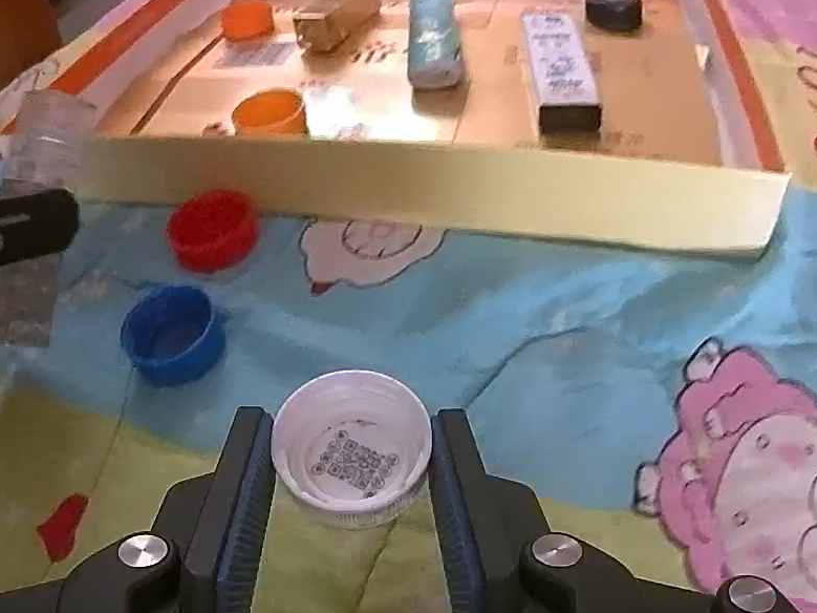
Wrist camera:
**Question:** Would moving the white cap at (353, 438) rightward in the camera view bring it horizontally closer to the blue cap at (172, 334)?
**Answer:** No.

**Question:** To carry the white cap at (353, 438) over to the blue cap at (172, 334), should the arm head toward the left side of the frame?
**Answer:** Yes.

